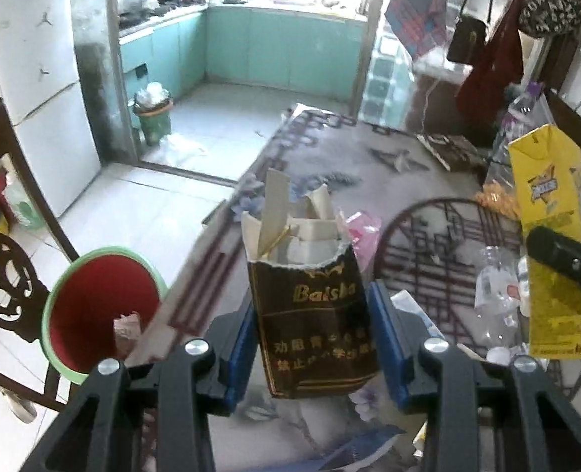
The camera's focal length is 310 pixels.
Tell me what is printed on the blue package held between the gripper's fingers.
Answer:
The package is dark brown, not blue; it reads "Baisha".
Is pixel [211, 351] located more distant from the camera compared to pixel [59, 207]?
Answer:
no
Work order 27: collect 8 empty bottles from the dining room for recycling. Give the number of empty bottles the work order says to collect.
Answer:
8 bottles
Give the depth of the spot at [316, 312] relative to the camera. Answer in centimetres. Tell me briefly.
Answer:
Around 10.2 centimeters.
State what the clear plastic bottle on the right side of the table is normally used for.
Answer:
Holding drinks
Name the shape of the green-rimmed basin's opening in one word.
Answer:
Round
